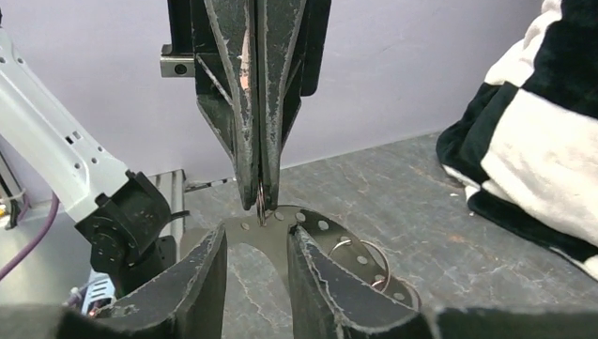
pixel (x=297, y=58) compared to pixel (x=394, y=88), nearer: Pixel (x=297, y=58).
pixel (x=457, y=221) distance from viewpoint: 53.7 cm.
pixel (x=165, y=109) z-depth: 69.5 cm.
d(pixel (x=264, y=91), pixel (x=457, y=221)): 45.5 cm.
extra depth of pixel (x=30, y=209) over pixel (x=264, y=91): 53.4 cm.
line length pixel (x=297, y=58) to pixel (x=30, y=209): 69.9 cm.
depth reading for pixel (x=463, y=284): 44.6 cm.
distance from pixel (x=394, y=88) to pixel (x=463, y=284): 44.0 cm.
